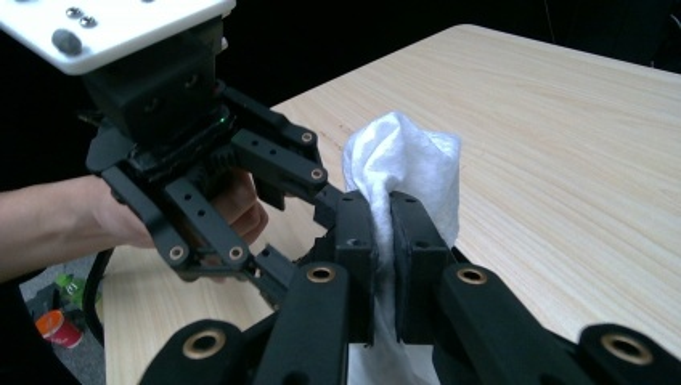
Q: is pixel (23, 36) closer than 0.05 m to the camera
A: No.
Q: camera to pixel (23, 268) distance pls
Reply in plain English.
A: I'd estimate 0.255 m.
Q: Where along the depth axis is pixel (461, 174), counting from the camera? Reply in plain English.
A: It's roughly 0.325 m from the lens.
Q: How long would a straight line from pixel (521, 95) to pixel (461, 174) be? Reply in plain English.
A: Just about 0.153 m.
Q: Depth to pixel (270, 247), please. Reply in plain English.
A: Pixel (270, 247) sits about 0.137 m away.
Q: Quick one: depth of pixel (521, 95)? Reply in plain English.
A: Approximately 0.399 m.
